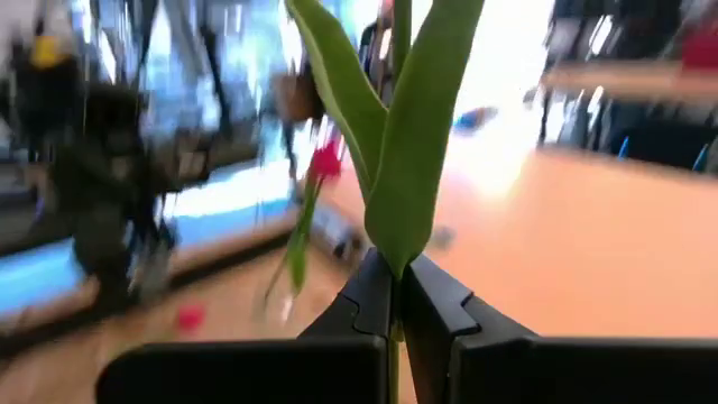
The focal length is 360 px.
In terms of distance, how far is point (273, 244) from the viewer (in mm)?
836

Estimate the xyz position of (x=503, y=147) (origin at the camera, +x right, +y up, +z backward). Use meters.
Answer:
(0.539, 0.217, -1.431)

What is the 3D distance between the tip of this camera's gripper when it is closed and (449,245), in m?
0.699

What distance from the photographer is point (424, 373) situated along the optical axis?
3.02 inches

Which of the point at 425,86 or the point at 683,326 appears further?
the point at 683,326

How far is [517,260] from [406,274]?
0.683 metres

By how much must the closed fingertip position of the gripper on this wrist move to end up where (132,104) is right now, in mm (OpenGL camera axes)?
(-258, 122, -274)

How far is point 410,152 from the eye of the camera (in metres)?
0.098

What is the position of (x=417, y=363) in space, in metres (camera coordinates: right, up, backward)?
(0.012, -0.036, -0.082)

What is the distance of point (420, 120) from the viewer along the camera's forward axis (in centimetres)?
9.6

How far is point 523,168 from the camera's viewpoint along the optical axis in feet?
3.887

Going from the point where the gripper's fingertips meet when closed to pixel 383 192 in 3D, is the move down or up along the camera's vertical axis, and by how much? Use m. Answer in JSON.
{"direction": "up", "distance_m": 0.021}

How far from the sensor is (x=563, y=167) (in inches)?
45.50

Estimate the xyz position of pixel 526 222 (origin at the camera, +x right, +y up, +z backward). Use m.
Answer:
(0.371, -0.046, -0.839)

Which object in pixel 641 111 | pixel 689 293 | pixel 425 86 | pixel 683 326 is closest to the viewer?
pixel 425 86

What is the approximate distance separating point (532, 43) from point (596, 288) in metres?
3.193

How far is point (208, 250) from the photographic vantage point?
2.729ft

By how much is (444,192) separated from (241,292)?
0.623 meters

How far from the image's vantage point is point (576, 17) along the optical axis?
2859 mm

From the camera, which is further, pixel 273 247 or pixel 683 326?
pixel 273 247

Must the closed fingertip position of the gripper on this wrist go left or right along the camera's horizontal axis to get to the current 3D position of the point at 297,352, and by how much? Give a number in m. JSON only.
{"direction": "left", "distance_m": 0.017}

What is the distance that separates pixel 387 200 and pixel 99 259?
0.678 m

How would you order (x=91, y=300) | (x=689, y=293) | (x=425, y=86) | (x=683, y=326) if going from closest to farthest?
(x=425, y=86), (x=683, y=326), (x=689, y=293), (x=91, y=300)

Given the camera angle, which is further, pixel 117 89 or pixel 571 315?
pixel 571 315

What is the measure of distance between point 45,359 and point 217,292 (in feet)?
0.886

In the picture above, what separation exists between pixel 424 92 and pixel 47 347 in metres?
0.797

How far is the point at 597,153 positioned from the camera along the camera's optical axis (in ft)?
9.067
